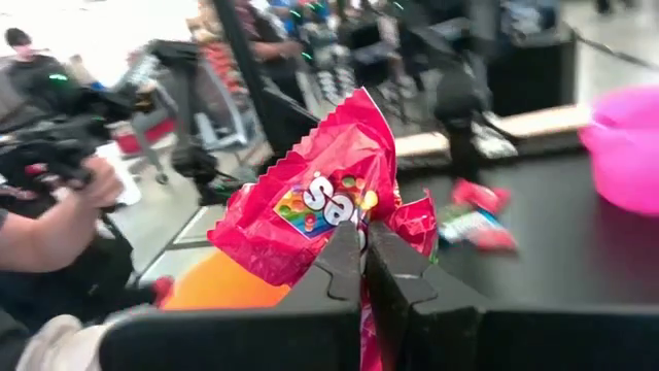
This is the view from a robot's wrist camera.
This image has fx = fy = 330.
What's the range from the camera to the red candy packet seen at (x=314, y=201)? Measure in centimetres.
11.1 centimetres.

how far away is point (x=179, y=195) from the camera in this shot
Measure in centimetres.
304.2 centimetres.

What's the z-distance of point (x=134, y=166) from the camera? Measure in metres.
3.670 metres.

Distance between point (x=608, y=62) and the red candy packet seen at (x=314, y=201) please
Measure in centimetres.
379.4 centimetres.

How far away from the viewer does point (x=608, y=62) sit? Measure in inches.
112.0 inches.

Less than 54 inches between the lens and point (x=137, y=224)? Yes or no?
No.

